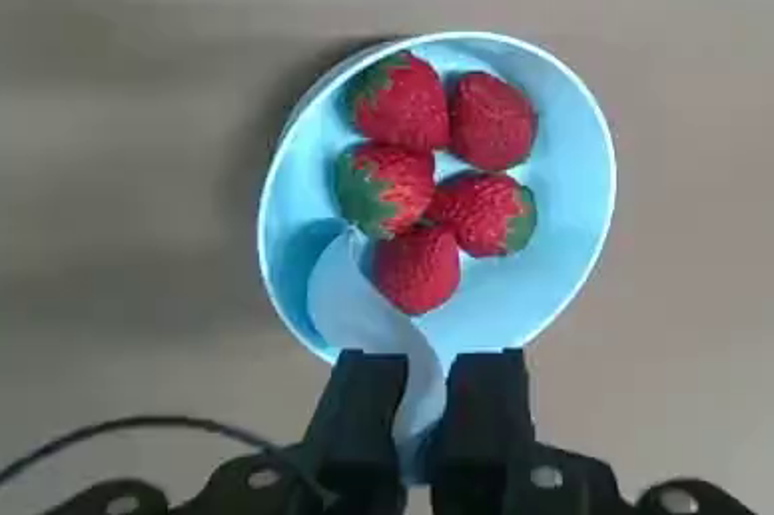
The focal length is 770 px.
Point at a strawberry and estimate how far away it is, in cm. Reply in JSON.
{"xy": [397, 102], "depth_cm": 23.6}
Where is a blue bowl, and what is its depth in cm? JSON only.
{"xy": [507, 298], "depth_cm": 27.9}
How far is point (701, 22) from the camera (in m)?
0.322
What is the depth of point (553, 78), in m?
0.250
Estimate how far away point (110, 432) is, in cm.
26.8
